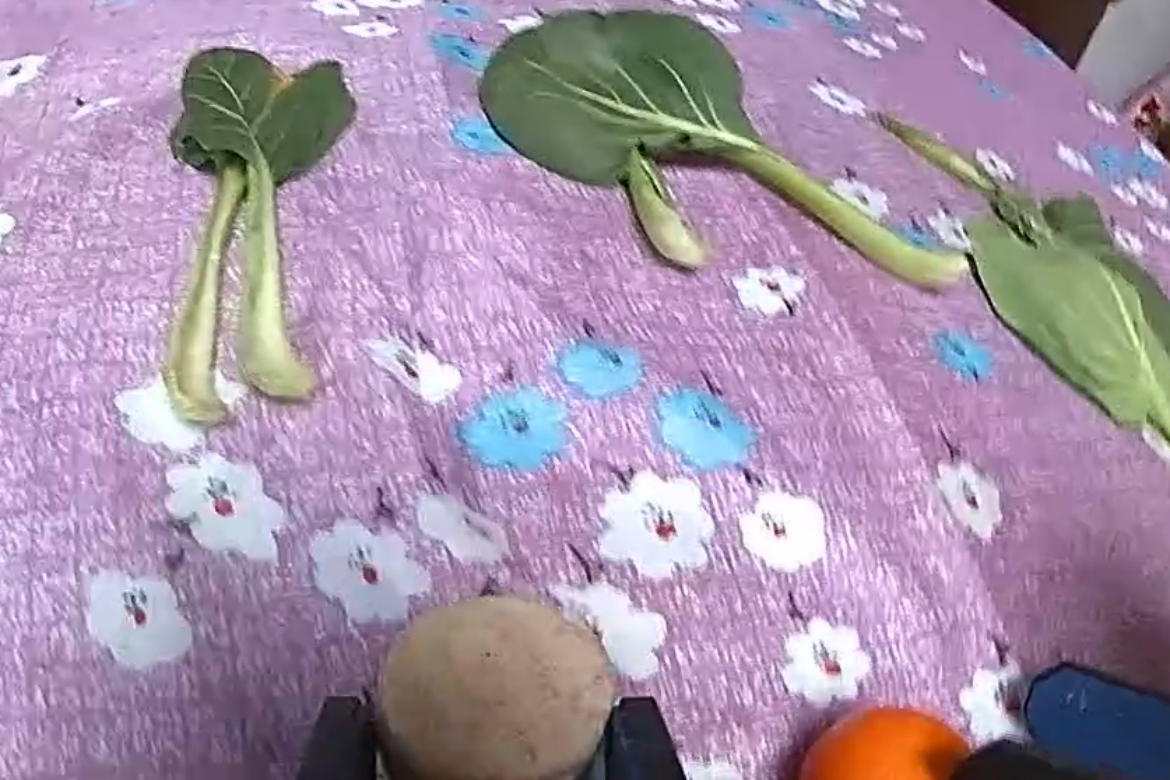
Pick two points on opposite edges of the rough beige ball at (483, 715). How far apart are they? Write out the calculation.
Actual size ≈ 3.4 cm
Edge pixels: (380, 733), (614, 693)
Size in pixels = sqrt((614 - 380)^2 + (733 - 693)^2) = 237 px
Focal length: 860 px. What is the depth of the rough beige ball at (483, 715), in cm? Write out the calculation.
Depth = focal length * actual size / size in pixels = 860 * 3.4 / 237 = 12.3 cm
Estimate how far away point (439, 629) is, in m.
0.124
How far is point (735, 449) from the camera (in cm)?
18.8
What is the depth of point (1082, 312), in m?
0.236
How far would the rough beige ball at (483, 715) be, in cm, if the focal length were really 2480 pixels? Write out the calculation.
Depth = focal length * actual size / size in pixels = 2480 * 3.4 / 237 = 35.6 cm
